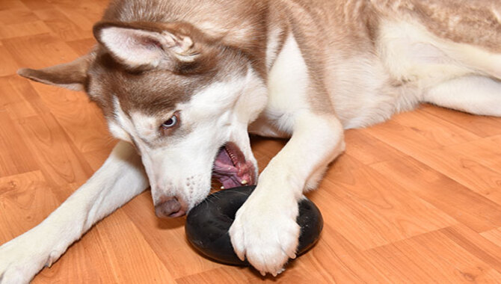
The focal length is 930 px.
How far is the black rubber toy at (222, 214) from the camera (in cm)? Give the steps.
Endpoints: (186, 238), (321, 212)
Physical span ≈ 14.8 cm
Apparent span = √((321 − 186)² + (238 − 212)²) = 137 px
Distance from the camera = focal length × physical span ÷ apparent span = 930 × 14.8 ÷ 137 = 100.5 cm
